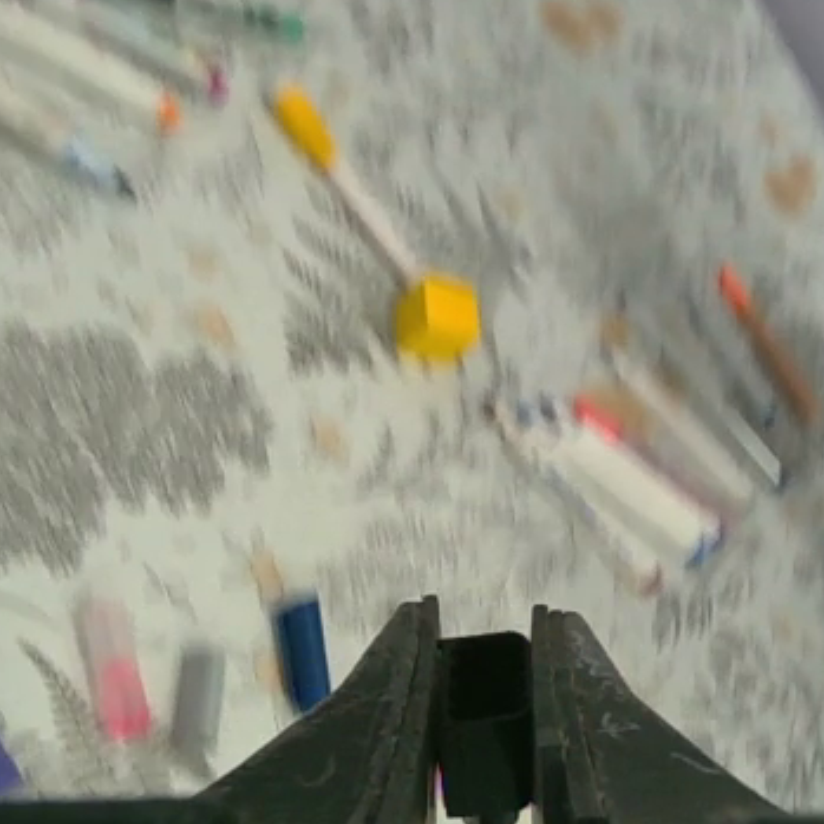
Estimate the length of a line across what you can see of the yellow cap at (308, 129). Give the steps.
Real size ≈ 3.7 cm
Edges: (277, 90), (334, 162)
Apparent size = √((334 − 277)² + (162 − 90)²) = 92 px
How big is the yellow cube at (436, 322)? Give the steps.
Real size ≈ 3.5 cm
Edges: (436, 275), (436, 362)
Apparent size = 362 − 275 = 87 px
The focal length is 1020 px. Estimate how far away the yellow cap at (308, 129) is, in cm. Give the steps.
Depth = focal length × real size ÷ apparent size = 1020 × 3.7 ÷ 92 = 41.0 cm
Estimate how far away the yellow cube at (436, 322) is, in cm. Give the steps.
Depth = focal length × real size ÷ apparent size = 1020 × 3.5 ÷ 87 = 41.0 cm
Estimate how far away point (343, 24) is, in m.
0.48
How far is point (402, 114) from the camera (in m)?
0.48
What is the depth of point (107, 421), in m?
0.34
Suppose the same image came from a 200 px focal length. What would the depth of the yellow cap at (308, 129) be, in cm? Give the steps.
Depth = focal length × real size ÷ apparent size = 200 × 3.7 ÷ 92 = 8.0 cm
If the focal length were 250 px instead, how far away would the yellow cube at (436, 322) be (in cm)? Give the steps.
Depth = focal length × real size ÷ apparent size = 250 × 3.5 ÷ 87 = 10.1 cm
